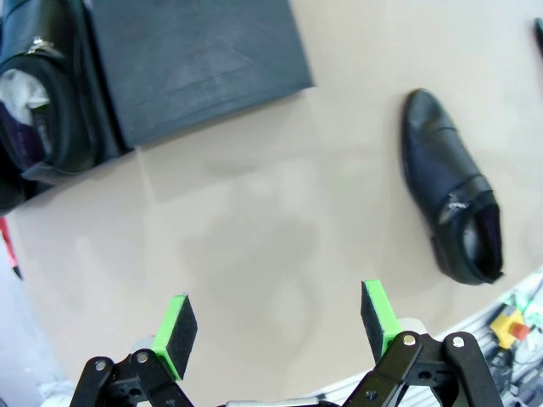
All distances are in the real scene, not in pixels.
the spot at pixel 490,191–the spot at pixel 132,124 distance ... 42.5 centimeters
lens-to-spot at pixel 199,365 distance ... 38.0 centimeters
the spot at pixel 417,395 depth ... 56.4 centimeters
